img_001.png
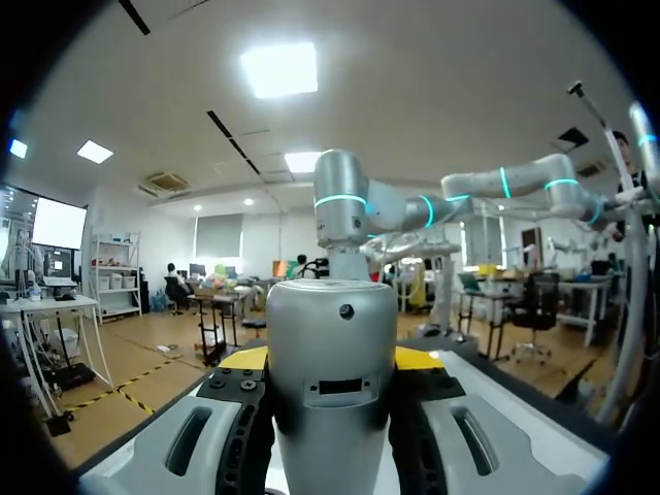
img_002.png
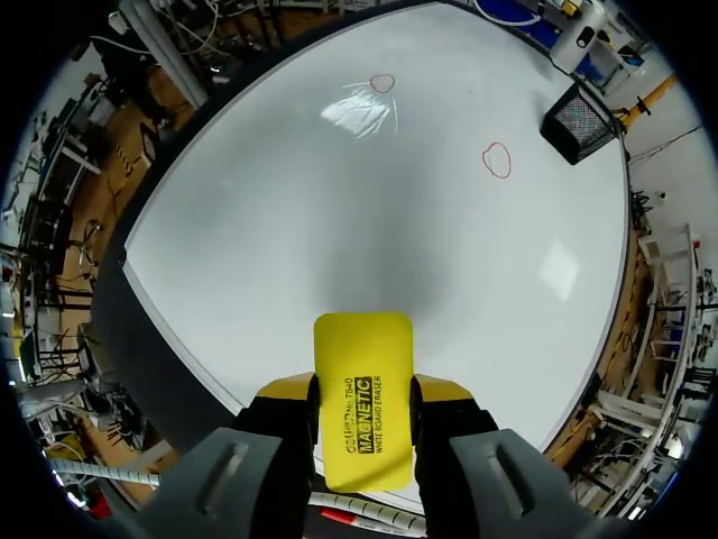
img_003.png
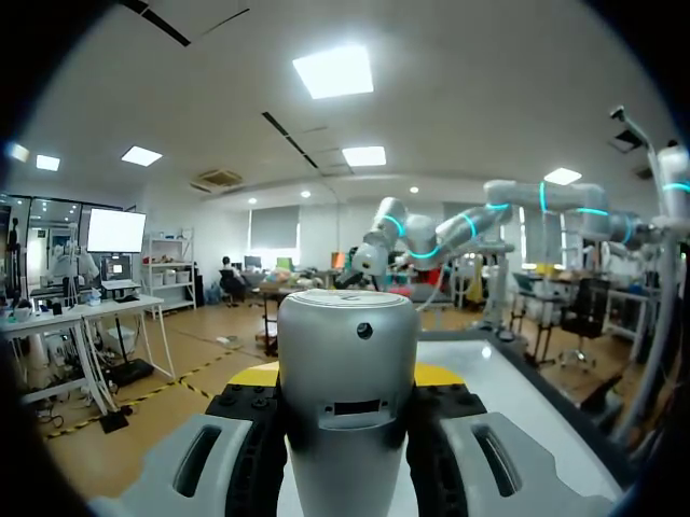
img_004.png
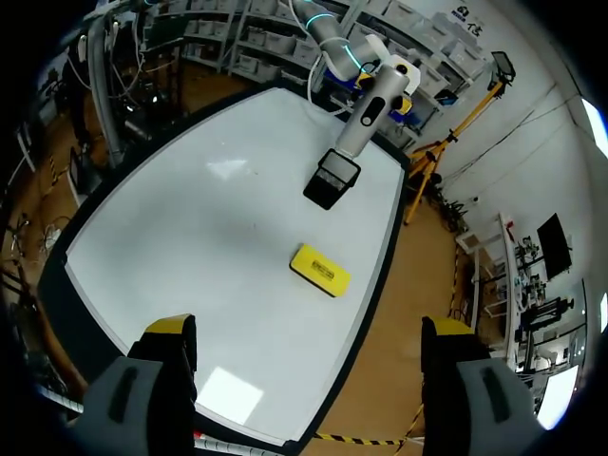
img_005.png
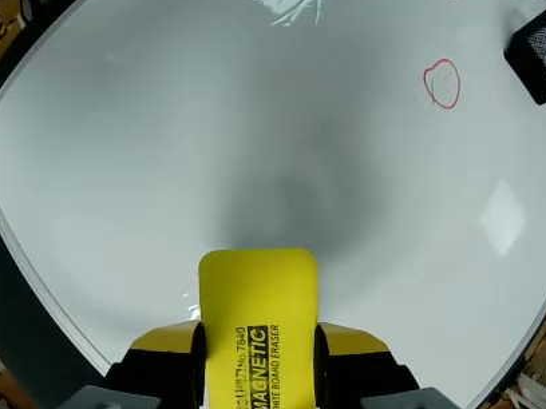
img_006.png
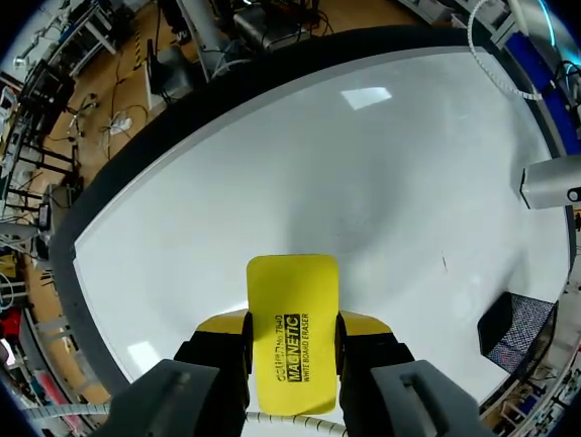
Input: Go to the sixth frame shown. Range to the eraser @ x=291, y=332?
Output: 10 cm
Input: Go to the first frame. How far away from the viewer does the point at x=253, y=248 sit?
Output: 457 cm
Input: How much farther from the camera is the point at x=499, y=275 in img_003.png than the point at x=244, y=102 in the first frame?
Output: 36 cm
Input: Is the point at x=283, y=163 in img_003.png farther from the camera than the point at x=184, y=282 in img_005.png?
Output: yes
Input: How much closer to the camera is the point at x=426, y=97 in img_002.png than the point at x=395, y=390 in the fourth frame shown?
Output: 82 cm
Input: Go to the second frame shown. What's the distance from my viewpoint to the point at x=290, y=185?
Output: 20 cm
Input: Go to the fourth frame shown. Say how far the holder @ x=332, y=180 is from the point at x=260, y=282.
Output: 23 cm
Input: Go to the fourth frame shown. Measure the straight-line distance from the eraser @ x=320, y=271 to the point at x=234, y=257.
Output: 15 cm
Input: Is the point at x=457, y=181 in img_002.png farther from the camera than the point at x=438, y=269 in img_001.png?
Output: no
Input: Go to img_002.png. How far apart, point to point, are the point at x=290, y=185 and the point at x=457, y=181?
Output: 16 cm
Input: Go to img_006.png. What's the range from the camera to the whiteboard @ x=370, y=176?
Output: 18 cm
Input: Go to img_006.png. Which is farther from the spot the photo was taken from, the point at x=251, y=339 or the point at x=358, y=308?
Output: the point at x=358, y=308
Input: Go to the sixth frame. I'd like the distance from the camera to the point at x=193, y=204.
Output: 19 cm
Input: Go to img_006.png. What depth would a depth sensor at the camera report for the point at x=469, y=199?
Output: 17 cm
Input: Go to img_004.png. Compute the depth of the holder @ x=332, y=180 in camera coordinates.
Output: 37 cm
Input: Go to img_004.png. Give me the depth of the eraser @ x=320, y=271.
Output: 35 cm
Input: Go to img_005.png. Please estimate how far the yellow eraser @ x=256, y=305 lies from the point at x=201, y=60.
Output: 17 cm
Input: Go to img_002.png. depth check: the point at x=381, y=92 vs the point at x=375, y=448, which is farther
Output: the point at x=381, y=92
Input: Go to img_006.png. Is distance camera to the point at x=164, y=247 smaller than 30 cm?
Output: yes
